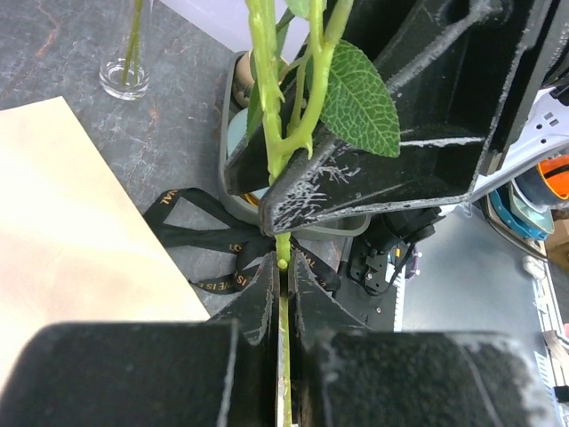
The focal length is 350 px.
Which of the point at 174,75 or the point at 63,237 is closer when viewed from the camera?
the point at 63,237

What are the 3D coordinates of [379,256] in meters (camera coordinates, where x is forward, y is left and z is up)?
(0.598, -0.154, -0.071)

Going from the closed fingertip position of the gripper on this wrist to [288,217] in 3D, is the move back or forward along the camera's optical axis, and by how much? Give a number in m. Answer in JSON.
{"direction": "back", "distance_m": 0.042}

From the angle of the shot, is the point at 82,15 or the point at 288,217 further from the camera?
the point at 82,15

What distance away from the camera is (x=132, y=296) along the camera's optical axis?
15.24 inches

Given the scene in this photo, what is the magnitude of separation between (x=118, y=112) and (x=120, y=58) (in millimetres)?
104

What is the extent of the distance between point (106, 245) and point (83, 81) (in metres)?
0.27

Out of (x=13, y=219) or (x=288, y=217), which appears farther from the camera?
(x=13, y=219)

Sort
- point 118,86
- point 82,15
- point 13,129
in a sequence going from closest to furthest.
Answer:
point 13,129, point 118,86, point 82,15

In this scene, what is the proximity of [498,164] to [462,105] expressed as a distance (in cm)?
3.2

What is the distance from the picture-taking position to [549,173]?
0.78 m

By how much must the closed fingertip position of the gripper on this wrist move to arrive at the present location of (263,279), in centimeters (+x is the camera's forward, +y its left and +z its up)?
(-4.0, 0.6, -0.2)

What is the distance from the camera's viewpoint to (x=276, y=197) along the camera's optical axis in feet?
0.34

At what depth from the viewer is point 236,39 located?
73.4 centimetres

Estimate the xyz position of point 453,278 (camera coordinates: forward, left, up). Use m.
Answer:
(0.683, -0.324, -0.126)

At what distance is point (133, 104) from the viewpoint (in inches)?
20.69

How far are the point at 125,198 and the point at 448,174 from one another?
411 mm

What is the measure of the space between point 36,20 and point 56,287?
0.42 meters

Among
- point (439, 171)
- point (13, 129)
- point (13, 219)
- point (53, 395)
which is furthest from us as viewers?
point (13, 129)

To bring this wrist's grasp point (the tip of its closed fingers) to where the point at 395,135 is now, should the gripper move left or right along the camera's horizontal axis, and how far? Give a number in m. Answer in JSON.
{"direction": "right", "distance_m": 0.034}

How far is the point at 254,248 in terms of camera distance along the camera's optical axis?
1.603ft

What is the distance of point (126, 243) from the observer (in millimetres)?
415

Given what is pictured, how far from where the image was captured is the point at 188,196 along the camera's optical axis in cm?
48.8

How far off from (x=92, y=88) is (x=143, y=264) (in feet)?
0.94

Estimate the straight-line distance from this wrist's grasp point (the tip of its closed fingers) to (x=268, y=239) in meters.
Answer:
0.35

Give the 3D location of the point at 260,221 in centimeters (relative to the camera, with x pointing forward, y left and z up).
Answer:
(10.9, 0.9, -0.2)

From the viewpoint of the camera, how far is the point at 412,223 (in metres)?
0.51
